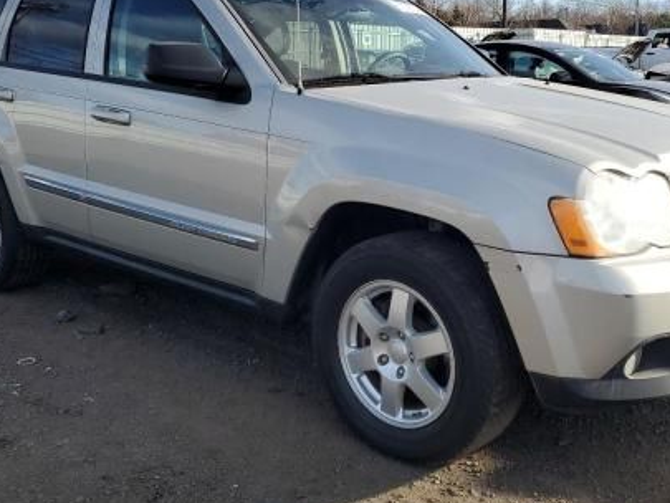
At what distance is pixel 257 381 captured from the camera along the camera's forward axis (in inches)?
168

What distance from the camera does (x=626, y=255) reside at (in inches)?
114

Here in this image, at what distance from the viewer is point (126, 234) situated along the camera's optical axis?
4423mm

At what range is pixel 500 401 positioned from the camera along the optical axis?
10.3 ft

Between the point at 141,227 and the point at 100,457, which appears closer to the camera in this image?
the point at 100,457

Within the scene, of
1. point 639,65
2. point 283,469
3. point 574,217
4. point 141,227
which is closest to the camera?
point 574,217

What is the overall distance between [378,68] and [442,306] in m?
1.50

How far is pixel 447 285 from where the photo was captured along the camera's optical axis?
310 centimetres

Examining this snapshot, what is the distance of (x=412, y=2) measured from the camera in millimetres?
5233

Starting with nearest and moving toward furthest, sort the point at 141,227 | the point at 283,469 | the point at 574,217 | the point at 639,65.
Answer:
the point at 574,217
the point at 283,469
the point at 141,227
the point at 639,65

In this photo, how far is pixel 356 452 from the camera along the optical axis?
11.6 ft

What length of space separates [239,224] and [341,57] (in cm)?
94

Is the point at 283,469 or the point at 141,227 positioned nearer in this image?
the point at 283,469

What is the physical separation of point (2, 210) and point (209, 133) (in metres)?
2.01

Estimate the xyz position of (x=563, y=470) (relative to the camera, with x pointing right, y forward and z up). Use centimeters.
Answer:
(88, 344, -84)

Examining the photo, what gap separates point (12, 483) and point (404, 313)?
156 cm

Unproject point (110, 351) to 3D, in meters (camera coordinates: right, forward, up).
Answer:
(-1.16, 4.64, -0.51)

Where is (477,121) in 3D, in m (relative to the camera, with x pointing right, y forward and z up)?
(0.53, 3.27, 0.48)

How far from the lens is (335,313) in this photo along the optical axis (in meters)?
3.50

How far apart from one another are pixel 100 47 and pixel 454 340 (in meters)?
2.52

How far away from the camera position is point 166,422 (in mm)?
3823

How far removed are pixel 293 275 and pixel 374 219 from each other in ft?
1.34
